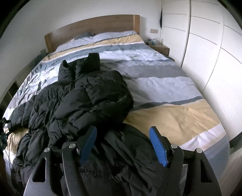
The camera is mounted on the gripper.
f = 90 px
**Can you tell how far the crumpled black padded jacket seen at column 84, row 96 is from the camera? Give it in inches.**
10.3 in.

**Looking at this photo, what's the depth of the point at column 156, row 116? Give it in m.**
0.321 m.

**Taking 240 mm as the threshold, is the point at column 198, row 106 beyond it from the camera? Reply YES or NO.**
YES.

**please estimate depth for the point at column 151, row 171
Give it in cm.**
15.6 cm.

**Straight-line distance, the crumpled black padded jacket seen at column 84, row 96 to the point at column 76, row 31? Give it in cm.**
173.8 cm.

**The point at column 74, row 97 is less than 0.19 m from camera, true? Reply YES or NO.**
NO.

